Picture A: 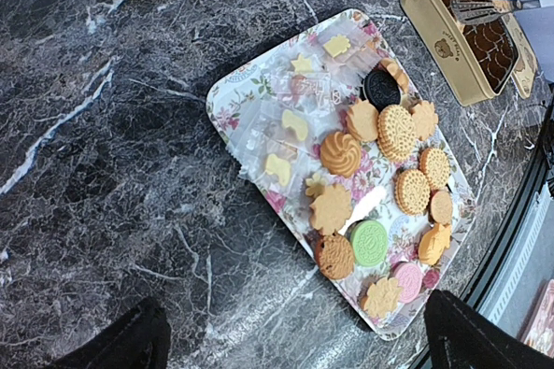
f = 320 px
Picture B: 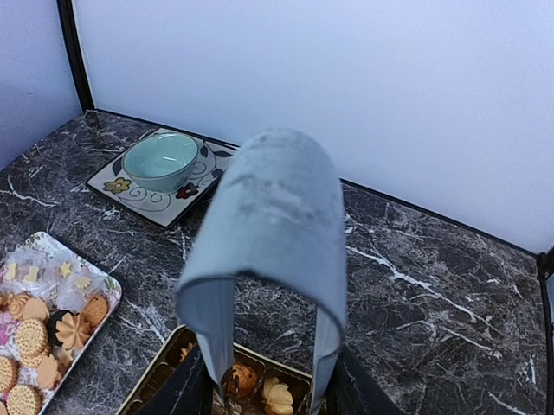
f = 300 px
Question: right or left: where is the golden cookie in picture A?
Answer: Right

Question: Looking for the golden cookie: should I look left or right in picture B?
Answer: Left

